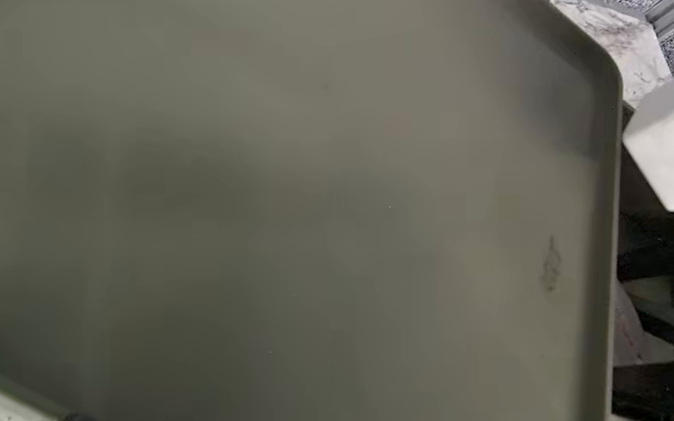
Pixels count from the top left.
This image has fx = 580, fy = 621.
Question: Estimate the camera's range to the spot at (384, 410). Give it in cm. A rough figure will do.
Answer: 14 cm.

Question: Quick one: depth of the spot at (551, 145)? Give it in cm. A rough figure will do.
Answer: 20 cm.

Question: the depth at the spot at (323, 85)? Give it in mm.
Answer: 161 mm.

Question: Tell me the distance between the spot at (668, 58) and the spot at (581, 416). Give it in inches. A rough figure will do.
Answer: 31 in.

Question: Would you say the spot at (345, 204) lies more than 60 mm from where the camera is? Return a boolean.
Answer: True

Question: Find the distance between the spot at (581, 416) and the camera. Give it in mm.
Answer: 174 mm.

